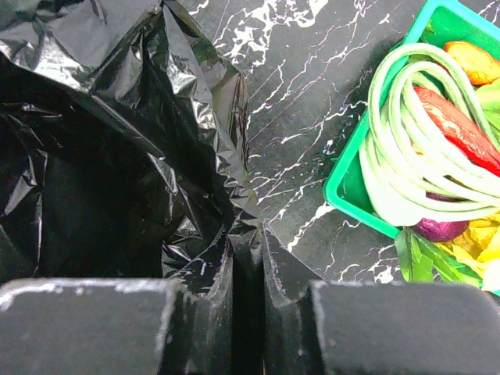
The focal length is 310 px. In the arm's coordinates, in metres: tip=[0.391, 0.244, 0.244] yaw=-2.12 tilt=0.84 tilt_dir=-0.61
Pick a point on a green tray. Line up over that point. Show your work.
Green tray: pixel (443, 21)
Where the gripper would land: (249, 230)
Error right in the image ≈ 0.222 m
Error up in the image ≈ 0.195 m
Image right, in the arm's axes = (cos(yaw), sin(yaw)) = (cos(-2.12), sin(-2.12)) = (-0.522, -0.853)
Image up, in the arm's axes = (-sin(yaw), cos(yaw)) = (0.853, -0.522)
Move = error right · image right + error up · image up = 0.222 · (-0.522, -0.853) + 0.195 · (0.853, -0.522) = (0.050, -0.291) m
Target = tip + move = (0.391, 0.244) + (0.050, -0.291) = (0.441, -0.047) m
Length of the move = √(0.050² + (-0.291)²) = 0.295 m
Lined up already (within 0.02 m)? 0.295 ≥ 0.02, so no
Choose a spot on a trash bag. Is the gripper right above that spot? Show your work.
Trash bag: pixel (144, 90)
Where the gripper would land: (249, 230)
Error right in the image ≈ -0.036 m
Error up in the image ≈ 0.053 m
Image right, in the arm's axes = (cos(yaw), sin(yaw)) = (cos(-2.12), sin(-2.12)) = (-0.522, -0.853)
Image up, in the arm's axes = (-sin(yaw), cos(yaw)) = (0.853, -0.522)
Move = error right · image right + error up · image up = -0.036 · (-0.522, -0.853) + 0.053 · (0.853, -0.522) = (0.064, 0.003) m
Target = tip + move = (0.391, 0.244) + (0.064, 0.003) = (0.455, 0.247) m
Length of the move = √(0.064² + 0.003²) = 0.064 m
Lined up (within 0.02 m)? 0.064 ≥ 0.02, so no
